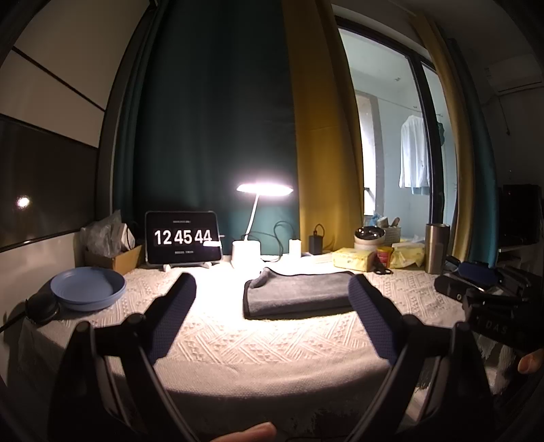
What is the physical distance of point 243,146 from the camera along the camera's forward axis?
0.69m

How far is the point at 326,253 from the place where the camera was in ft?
2.38

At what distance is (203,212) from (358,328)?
0.59 m

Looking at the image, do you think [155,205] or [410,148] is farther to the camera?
[410,148]

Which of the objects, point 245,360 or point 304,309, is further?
point 304,309

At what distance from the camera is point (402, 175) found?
6.203 feet

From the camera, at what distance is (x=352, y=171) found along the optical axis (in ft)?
2.41

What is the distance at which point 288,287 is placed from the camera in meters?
0.48

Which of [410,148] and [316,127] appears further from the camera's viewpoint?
[410,148]

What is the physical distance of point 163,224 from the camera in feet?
1.99

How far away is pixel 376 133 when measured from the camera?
7.464ft

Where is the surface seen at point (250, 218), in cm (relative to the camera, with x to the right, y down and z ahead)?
(-7.2, -0.6, 72.6)

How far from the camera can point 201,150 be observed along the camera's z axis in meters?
0.68

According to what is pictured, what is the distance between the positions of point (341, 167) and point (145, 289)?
0.73 metres

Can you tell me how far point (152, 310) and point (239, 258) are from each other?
0.60m

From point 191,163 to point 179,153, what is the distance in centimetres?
6.0

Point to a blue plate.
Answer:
[88,287]

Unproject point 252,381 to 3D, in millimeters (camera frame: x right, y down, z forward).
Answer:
(-22, 194, 194)
